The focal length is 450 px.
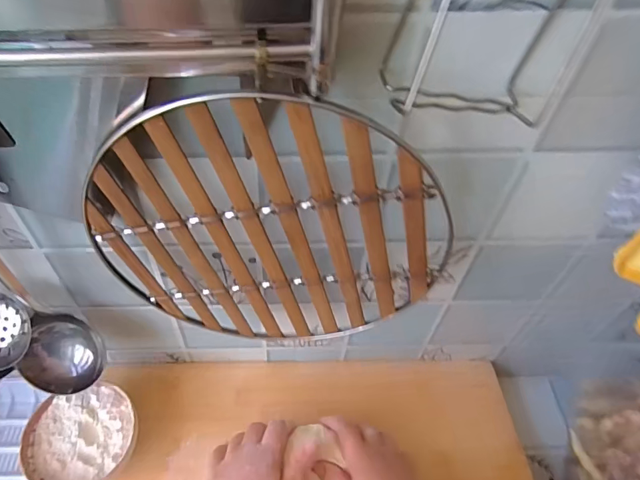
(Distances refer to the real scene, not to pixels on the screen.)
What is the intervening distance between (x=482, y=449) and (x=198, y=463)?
32.7cm

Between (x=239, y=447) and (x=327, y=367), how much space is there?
0.181 meters

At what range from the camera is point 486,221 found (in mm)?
404

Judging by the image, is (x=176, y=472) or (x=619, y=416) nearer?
(x=176, y=472)

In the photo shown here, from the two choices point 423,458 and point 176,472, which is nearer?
point 176,472

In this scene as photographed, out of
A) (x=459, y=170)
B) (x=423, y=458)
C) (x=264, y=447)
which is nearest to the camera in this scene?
(x=459, y=170)

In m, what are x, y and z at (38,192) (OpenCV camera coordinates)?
(-0.248, -0.042, 0.370)

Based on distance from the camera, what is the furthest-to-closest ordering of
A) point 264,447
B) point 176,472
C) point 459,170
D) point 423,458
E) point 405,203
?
point 423,458 > point 176,472 > point 264,447 > point 459,170 > point 405,203

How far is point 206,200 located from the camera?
1.006ft

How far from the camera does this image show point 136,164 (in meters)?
0.281

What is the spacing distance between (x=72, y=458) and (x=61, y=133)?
331mm

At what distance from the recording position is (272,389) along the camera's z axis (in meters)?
0.557

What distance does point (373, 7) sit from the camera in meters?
0.253

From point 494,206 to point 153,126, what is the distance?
0.280 metres

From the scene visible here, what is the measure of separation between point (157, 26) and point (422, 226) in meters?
0.213

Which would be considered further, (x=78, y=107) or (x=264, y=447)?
(x=264, y=447)

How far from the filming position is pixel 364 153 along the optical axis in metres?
0.273

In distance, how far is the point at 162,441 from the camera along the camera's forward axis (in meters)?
0.501

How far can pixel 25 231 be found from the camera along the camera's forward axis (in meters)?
0.360

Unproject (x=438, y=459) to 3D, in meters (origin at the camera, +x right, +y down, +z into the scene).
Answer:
(0.136, 0.255, 0.534)

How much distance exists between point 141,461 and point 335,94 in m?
0.446

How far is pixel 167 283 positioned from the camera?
1.252 feet

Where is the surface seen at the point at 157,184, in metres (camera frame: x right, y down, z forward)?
(-0.112, -0.038, 0.297)
